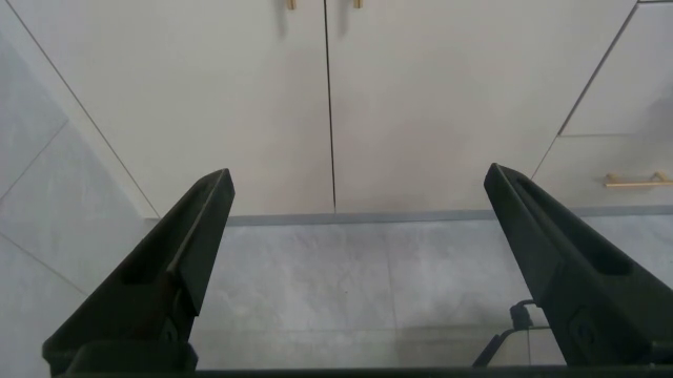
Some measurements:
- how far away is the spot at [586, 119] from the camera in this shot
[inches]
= 21.8
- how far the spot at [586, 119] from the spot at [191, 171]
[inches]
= 27.2
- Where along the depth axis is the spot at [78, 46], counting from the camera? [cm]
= 45.4
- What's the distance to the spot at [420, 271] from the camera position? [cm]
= 76.7
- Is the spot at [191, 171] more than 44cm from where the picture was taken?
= Yep
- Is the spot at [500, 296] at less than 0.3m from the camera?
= Nope
